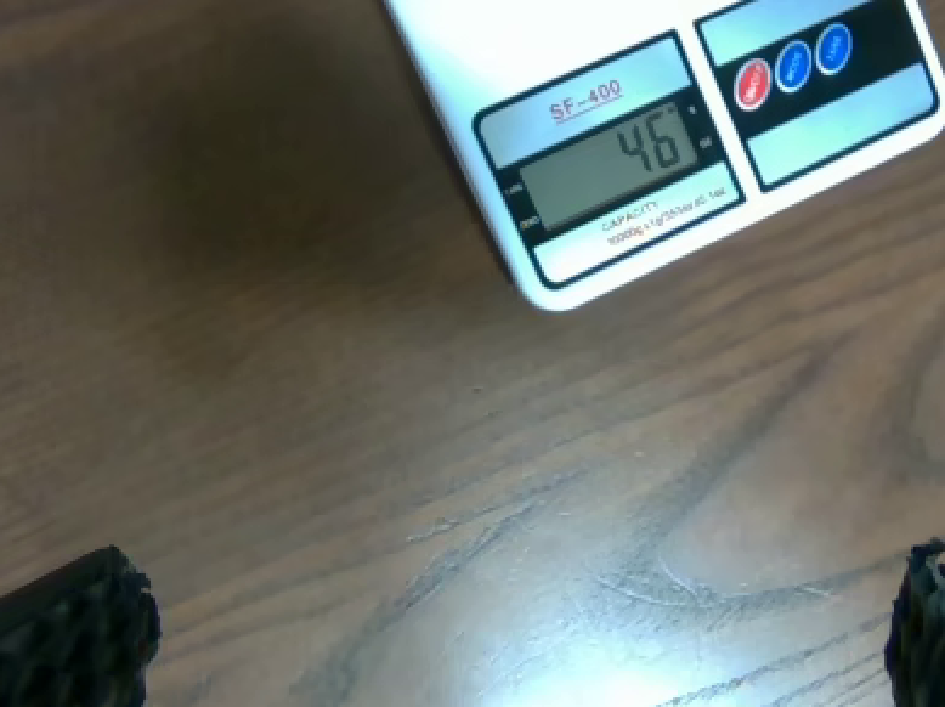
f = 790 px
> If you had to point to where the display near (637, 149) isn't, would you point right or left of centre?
left
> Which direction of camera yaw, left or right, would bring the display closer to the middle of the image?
right
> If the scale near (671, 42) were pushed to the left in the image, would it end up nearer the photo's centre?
yes
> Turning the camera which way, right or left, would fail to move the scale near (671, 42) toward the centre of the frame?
left
